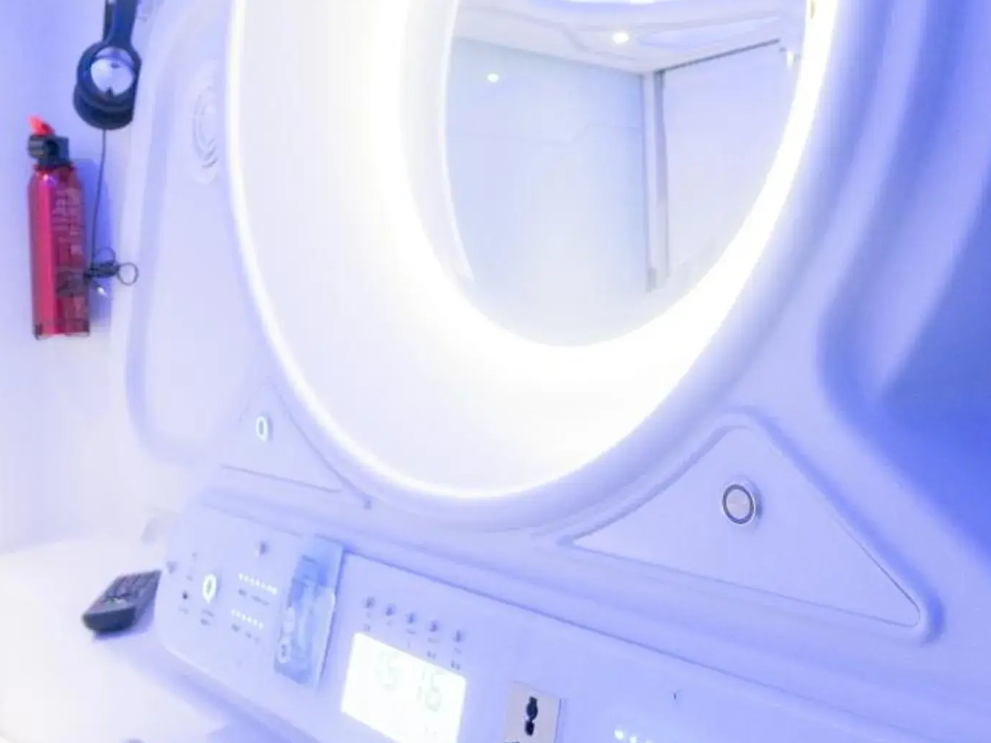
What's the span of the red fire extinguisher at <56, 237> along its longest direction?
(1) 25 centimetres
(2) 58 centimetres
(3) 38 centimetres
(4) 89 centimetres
1
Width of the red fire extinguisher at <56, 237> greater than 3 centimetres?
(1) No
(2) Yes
2
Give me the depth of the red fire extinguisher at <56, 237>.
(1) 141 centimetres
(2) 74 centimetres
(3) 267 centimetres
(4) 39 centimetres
1
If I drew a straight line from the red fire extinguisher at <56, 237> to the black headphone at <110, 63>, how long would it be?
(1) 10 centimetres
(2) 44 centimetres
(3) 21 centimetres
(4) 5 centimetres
3
